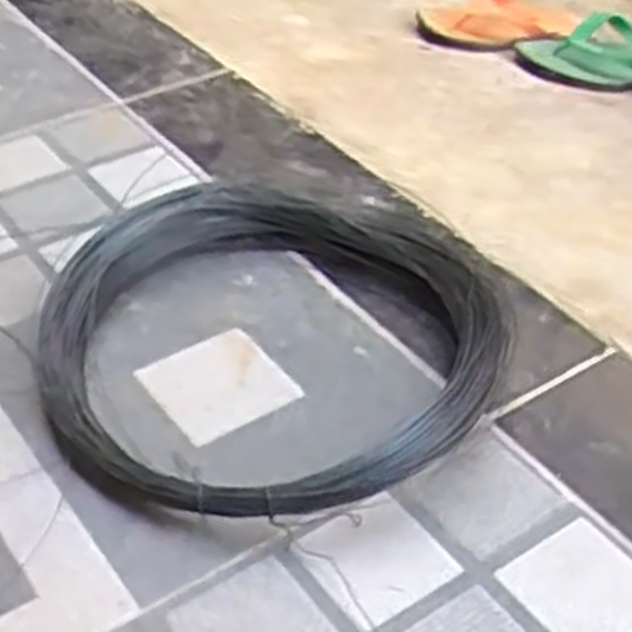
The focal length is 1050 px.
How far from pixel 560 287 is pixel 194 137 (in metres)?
0.346

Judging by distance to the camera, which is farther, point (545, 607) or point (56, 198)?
point (56, 198)

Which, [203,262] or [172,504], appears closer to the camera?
[172,504]

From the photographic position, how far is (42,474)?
0.616 metres

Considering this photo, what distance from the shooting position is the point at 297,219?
75.2 cm

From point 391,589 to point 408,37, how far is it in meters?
0.671

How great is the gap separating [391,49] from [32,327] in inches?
20.23

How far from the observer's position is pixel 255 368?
68.9cm

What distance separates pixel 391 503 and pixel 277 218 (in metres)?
0.249

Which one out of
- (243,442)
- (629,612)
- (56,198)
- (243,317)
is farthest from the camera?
(56,198)

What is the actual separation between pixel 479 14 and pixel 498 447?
2.014 feet

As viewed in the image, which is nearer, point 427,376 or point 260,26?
point 427,376

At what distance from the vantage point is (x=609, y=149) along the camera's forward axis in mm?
946

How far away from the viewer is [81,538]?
0.584 m

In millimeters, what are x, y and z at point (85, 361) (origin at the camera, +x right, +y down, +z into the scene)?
(-147, 29, 664)

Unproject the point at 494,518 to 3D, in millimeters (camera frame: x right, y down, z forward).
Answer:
(102, 115, 596)

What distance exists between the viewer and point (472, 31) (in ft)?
3.602

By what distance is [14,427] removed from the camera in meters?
0.643

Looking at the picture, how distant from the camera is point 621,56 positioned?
1059 millimetres

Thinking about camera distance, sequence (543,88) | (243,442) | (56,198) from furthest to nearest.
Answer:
(543,88), (56,198), (243,442)

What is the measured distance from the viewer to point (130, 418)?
64.6 cm

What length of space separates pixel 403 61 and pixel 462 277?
0.397m

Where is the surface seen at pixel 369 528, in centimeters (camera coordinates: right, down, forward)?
(3.0, 12.0, 59.0)
